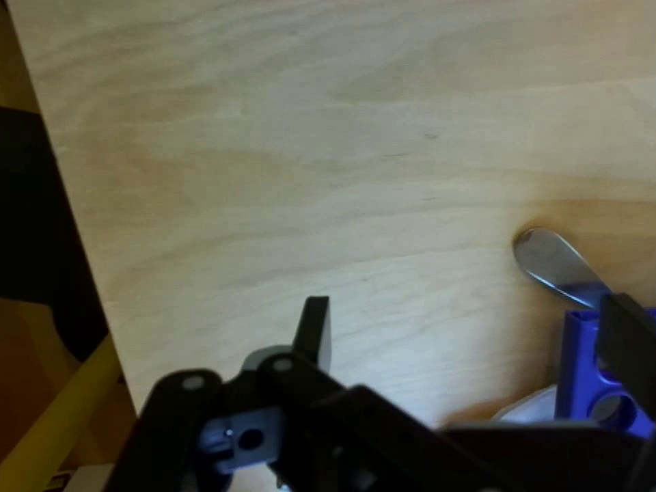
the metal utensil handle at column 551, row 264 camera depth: 255 mm
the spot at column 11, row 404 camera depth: 1244 mm
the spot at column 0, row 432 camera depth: 1279 mm
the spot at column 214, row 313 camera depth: 277 mm
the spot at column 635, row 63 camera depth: 226 mm
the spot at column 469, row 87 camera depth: 231 mm
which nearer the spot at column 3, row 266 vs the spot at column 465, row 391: The spot at column 465, row 391
